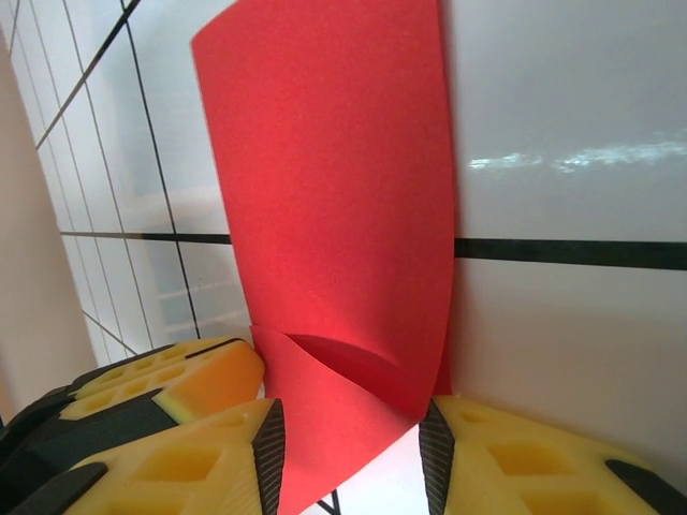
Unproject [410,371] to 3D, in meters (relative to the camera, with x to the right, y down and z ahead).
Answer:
(0.016, 0.026, 0.099)

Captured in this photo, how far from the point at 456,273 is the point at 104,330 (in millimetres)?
451

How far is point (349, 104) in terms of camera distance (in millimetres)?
95

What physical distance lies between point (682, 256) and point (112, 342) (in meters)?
0.465

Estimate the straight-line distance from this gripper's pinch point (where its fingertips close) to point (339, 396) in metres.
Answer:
0.029

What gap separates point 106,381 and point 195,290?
2.30 inches

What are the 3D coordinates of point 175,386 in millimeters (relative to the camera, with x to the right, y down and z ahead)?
(-52, 38, 130)

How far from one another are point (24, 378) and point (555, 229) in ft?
2.138

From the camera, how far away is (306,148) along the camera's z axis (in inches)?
4.33

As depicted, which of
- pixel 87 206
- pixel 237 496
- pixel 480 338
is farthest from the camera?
pixel 87 206

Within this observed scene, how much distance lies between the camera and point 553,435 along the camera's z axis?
0.231ft

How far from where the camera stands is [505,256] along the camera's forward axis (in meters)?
0.077

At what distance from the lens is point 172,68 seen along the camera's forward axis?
163 mm

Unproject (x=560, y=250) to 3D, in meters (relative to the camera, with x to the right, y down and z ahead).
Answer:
(0.036, -0.002, 0.069)

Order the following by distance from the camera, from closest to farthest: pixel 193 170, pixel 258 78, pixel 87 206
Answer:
pixel 258 78 → pixel 193 170 → pixel 87 206

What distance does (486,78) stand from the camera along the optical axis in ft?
0.234

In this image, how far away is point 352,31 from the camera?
89mm

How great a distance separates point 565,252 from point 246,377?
0.381 feet

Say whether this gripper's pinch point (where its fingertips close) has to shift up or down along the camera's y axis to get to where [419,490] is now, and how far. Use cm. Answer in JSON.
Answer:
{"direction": "down", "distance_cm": 2.7}

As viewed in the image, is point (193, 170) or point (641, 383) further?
point (193, 170)

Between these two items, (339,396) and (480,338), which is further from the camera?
(339,396)

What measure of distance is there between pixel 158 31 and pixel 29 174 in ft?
1.538

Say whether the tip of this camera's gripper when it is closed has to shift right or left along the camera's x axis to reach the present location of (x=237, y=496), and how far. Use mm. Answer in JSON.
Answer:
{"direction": "left", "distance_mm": 17}

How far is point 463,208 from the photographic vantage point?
0.266 feet

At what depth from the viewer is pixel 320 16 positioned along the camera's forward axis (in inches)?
3.74

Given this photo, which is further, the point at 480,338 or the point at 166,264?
the point at 166,264

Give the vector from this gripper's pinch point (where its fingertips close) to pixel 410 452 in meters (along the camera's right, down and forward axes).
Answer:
(0.016, 0.016, 0.018)
